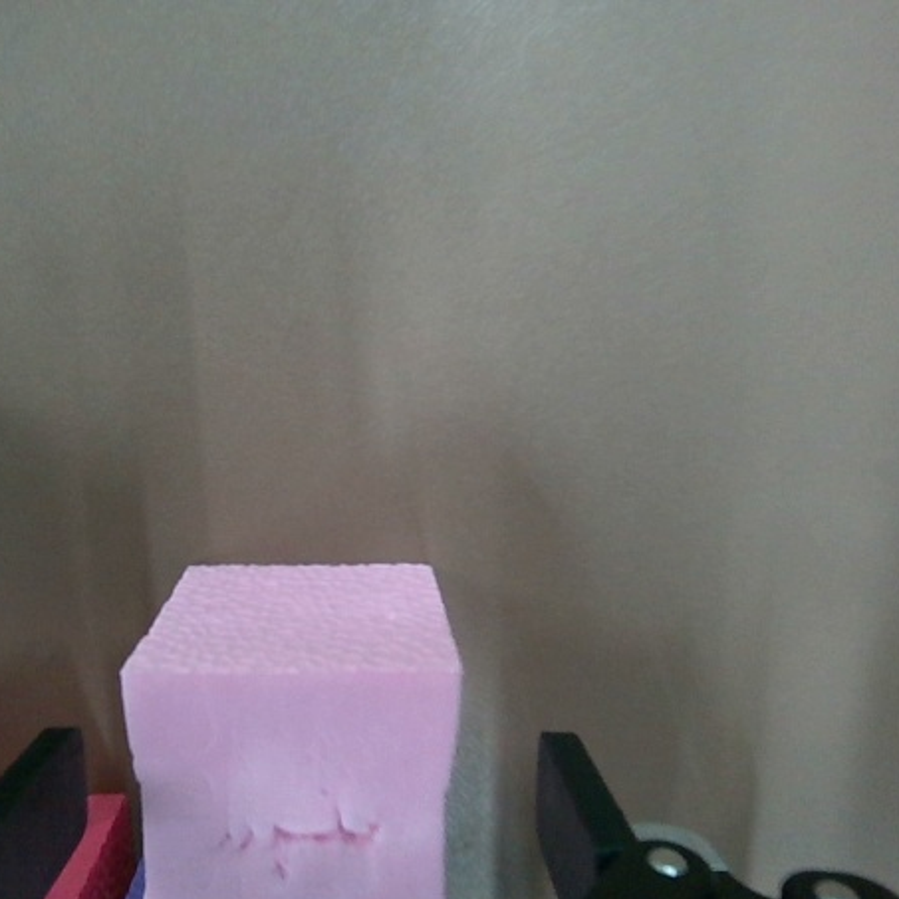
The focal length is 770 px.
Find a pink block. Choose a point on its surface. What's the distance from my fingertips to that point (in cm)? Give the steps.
Where the fingertips would meet: pixel (311, 775), depth ≈ 16.4 cm
Pink block: pixel (294, 689), depth ≈ 12.9 cm
Ahead = object depth − fingertip depth = 12.9 − 16.4 = -3.5 cm
Right of the fingertips ≈ -0.1 cm
Down from the fingertips ≈ -2.8 cm
Distance = √(ahead² + right² + down²) = √((-3.5)² + (-0.1)² + (-2.8)²) = 4.5 cm
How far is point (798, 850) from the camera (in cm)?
20.7
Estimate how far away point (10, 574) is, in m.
0.189
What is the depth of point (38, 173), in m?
0.170
